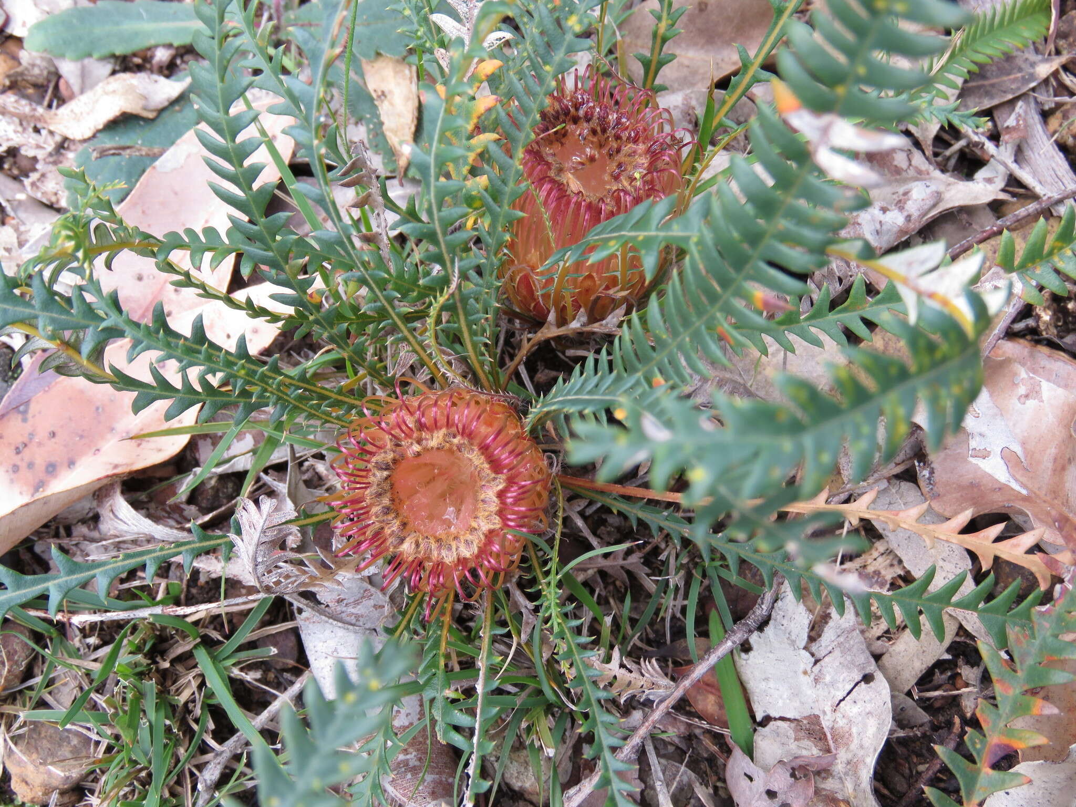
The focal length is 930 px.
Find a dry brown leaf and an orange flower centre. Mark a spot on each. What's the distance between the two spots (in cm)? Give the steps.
Dry brown leaf: at (940, 530), depth ~ 17.2 cm
Orange flower centre: at (593, 163), depth ~ 19.0 cm
Gap across the image ~ 9.6 cm
Depth gap = 19.0 - 17.2 = 1.8 cm
Total distance = sqrt(gap across the image**2 + depth gap**2) = sqrt(9.6**2 + 1.8**2) = 9.8 cm
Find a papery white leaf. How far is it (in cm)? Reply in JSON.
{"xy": [268, 545], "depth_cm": 18.3}
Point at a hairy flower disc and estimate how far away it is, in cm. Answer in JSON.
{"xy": [586, 193], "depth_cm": 18.7}
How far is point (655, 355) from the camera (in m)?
0.151
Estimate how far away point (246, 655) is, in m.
0.201
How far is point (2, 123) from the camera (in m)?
0.243
